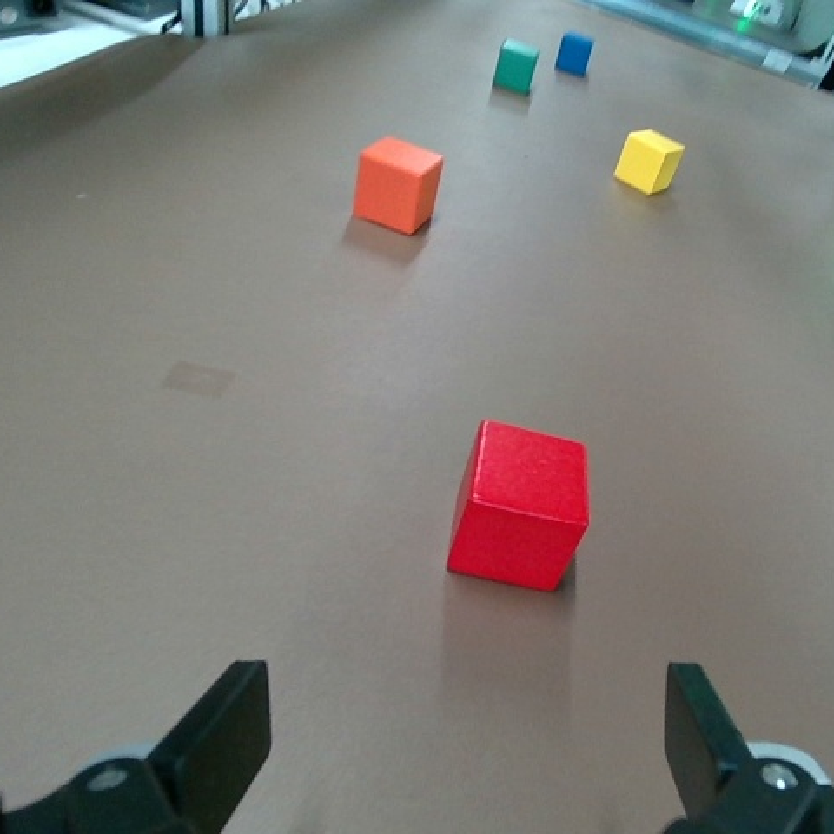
Input: If a spotlight sweeping sideways lit the yellow cube at (x=650, y=155) first and then the block at (x=523, y=504), which way was it moving, right or left?
Output: left
Input: Suppose each object is pasted where the other one was. Is the block at (x=523, y=504) now to the right or left of the yellow cube at (x=650, y=155)?
Output: right
Input: Rejecting the object shown higher in the frame, which of the block at (x=523, y=504) or the blue cube at (x=577, y=47) would be chosen?
Output: the block
